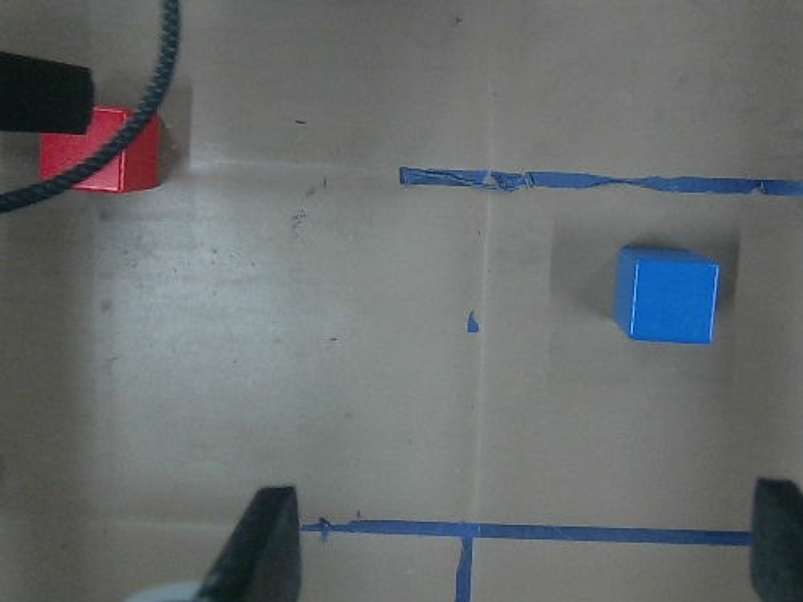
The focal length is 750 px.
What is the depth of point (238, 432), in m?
0.503
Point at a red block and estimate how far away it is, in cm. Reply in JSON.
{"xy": [132, 170], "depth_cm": 44.6}
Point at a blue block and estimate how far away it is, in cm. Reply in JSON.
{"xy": [667, 288], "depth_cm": 43.6}
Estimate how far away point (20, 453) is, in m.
0.505
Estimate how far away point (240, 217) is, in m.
0.485
